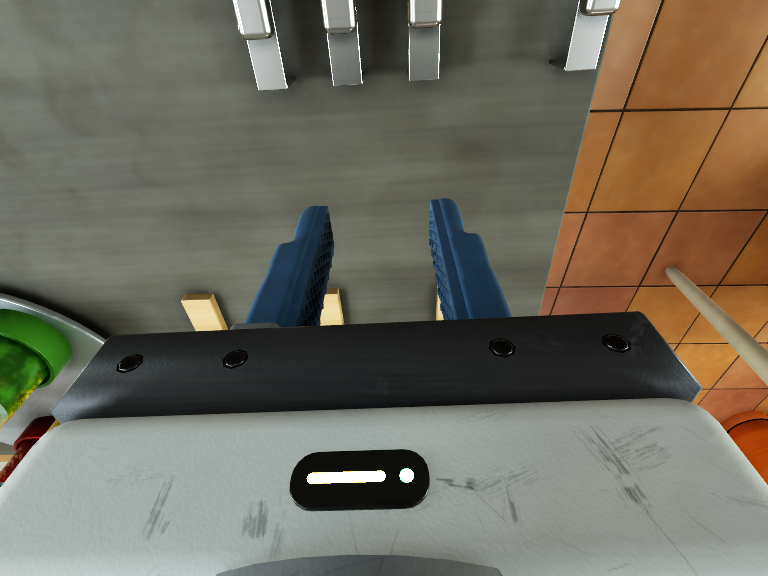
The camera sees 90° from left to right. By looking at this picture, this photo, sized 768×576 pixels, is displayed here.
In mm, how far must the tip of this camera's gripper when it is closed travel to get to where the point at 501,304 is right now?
76

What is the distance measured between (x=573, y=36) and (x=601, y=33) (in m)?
0.01

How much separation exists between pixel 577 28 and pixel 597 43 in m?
0.01

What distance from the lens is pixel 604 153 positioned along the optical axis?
1.13 metres

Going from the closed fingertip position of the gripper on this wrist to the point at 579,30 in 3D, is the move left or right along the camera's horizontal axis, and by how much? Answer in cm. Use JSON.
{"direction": "right", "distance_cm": 8.7}

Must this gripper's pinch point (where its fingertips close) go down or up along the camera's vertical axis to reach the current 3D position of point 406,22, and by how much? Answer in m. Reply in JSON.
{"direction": "up", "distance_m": 0.102}

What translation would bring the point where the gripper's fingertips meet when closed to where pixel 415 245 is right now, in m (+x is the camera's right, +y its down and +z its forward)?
(0.023, -0.002, 0.102)

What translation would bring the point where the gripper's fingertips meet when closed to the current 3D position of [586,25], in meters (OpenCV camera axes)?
(0.089, -0.087, 0.006)

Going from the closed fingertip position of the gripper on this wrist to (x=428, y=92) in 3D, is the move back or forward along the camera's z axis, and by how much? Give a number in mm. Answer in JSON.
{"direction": "forward", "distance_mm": 44}

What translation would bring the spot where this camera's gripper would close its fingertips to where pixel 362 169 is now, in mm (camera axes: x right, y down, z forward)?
(-11, -44, 70)

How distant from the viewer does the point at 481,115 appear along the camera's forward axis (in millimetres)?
212

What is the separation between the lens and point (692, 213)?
4.086 ft

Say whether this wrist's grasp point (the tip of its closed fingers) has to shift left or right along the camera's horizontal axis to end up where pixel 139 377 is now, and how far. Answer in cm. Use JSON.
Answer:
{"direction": "left", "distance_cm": 4.4}

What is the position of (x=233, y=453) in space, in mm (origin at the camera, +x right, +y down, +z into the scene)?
(-22, 25, 57)

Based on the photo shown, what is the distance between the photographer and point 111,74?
20.1 cm

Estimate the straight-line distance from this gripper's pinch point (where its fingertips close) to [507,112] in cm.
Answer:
11.0

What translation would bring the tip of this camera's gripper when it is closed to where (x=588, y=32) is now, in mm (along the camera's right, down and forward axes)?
(91, -85, 7)

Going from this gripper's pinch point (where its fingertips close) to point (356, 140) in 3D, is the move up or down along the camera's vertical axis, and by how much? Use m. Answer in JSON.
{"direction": "up", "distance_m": 0.058}

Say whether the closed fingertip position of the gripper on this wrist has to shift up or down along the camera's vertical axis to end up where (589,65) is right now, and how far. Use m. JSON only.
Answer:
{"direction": "up", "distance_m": 0.075}

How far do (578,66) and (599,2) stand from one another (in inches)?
1.02
